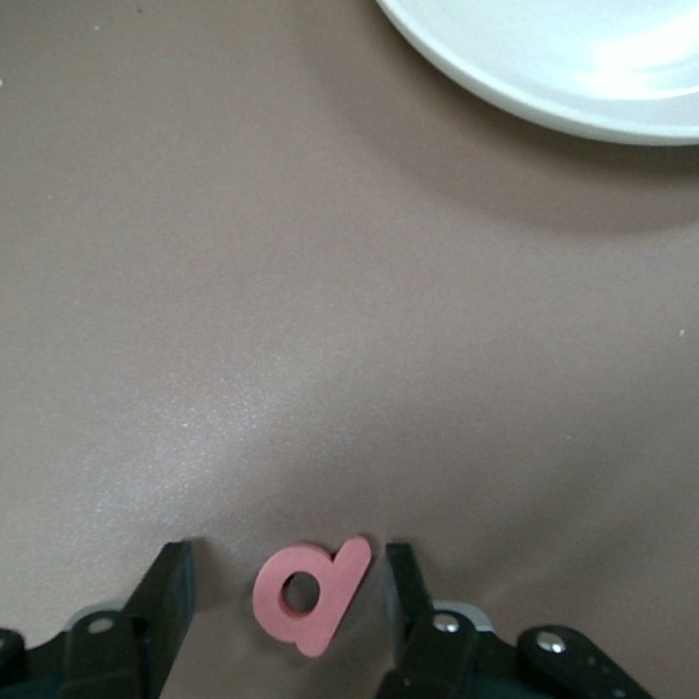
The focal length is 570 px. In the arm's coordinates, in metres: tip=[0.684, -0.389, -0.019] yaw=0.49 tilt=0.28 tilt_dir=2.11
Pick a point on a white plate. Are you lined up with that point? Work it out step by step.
White plate: at (640, 72)
Going straight down, the gripper lands at: (286, 569)
Error right in the picture ≈ 0.120 m
Error up in the picture ≈ 0.158 m
Picture right, in the arm's axes = (cos(yaw), sin(yaw)) = (cos(0.49), sin(0.49)) = (0.882, 0.471)
Picture up, in the arm's axes = (-sin(yaw), cos(yaw)) = (-0.471, 0.882)
Move = error right × picture right + error up × picture up = 0.120 × (0.882, 0.471) + 0.158 × (-0.471, 0.882) = (0.031, 0.196) m
New position = tip + move = (0.684, -0.389) + (0.031, 0.196) = (0.715, -0.193) m
Length of the move = √(0.031² + 0.196²) = 0.198 m
Lined up (within 0.02 m)? 0.198 ≥ 0.02, so no
